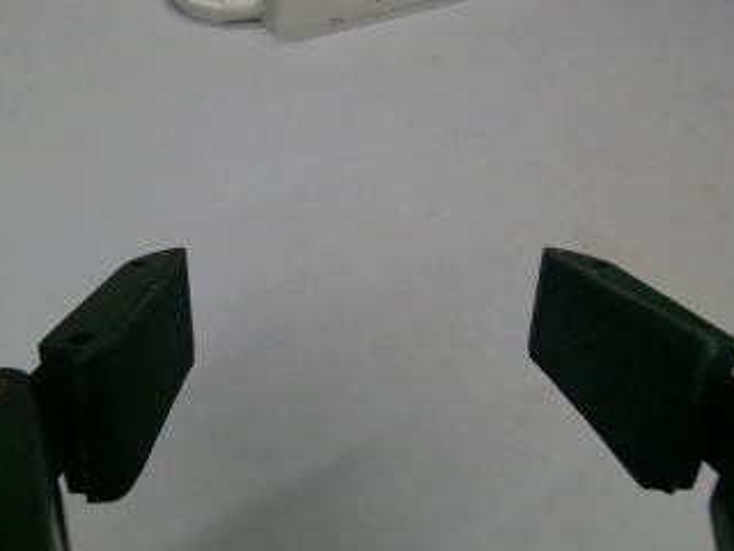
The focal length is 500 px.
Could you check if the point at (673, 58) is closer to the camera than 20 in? yes
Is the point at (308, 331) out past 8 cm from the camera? yes
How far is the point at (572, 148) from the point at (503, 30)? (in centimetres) about 11.0 cm
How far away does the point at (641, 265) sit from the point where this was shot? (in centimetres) about 22.2 cm
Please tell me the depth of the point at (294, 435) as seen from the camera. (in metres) about 0.152 m
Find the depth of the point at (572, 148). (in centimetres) about 26.0 cm
